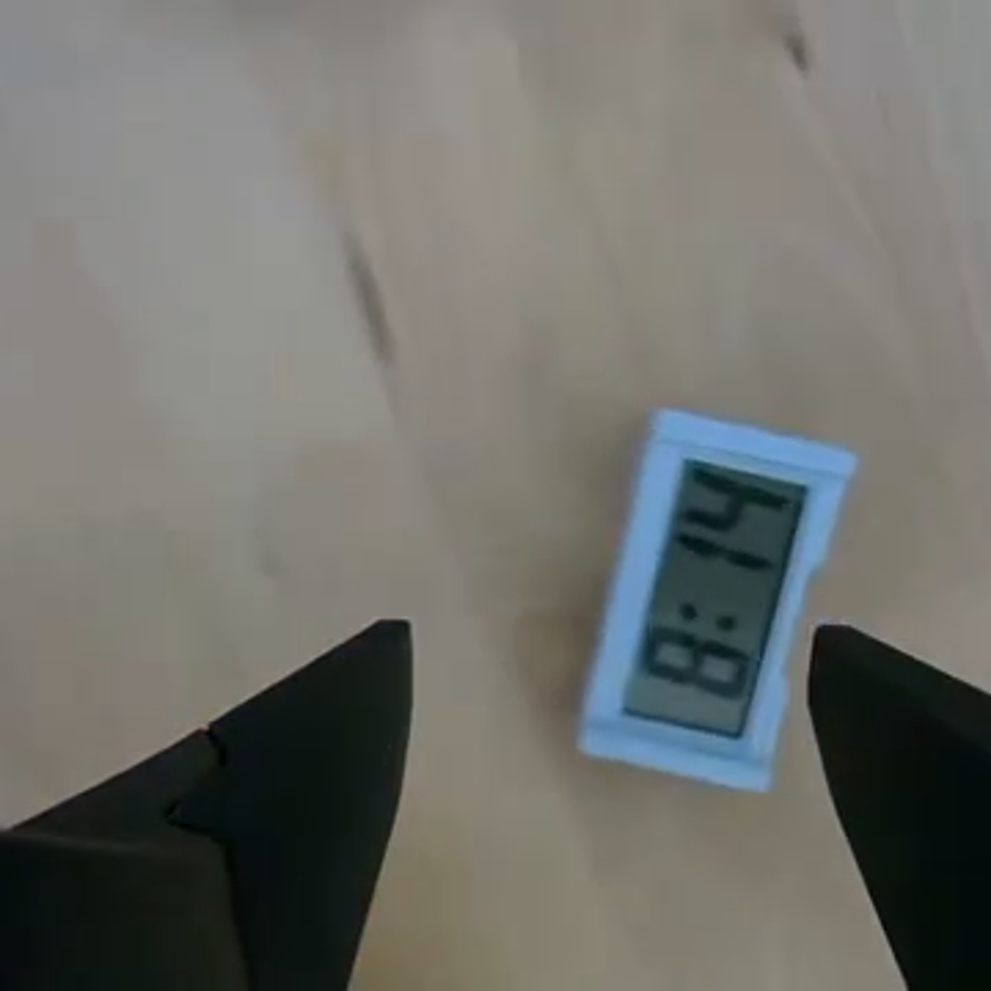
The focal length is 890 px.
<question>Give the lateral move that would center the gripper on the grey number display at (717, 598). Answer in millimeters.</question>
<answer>Probably 25 millimeters right.</answer>
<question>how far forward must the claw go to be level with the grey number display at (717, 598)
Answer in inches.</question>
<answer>Close to 2.1 inches.</answer>
